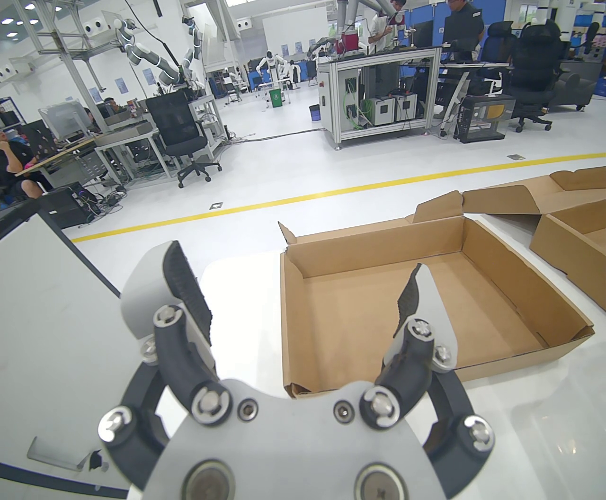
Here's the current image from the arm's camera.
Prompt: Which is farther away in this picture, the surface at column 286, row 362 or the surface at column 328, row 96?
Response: The surface at column 328, row 96.

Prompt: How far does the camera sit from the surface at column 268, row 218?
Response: 196 cm.

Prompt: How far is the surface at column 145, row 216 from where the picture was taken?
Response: 245 cm.

